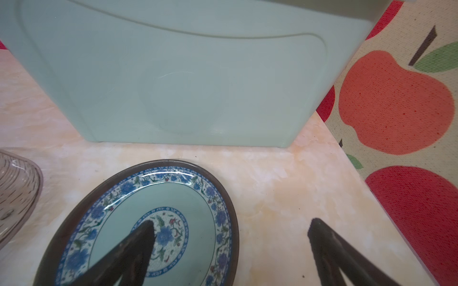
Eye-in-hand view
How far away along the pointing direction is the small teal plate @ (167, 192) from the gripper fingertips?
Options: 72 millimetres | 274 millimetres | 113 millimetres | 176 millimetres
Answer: 72 millimetres
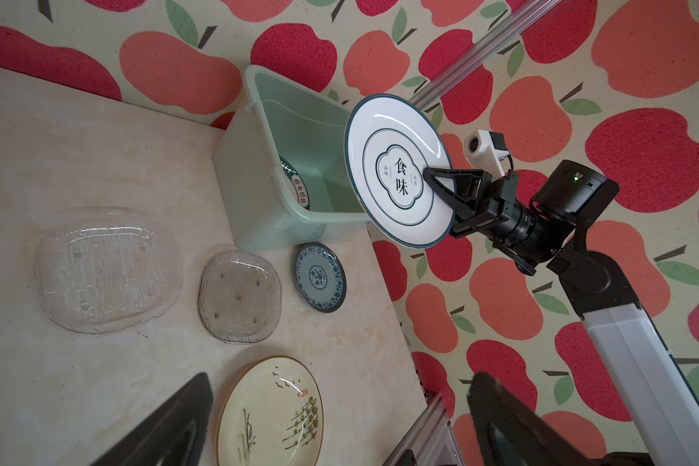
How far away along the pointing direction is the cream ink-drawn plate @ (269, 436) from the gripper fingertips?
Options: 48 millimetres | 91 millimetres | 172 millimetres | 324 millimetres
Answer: 172 millimetres
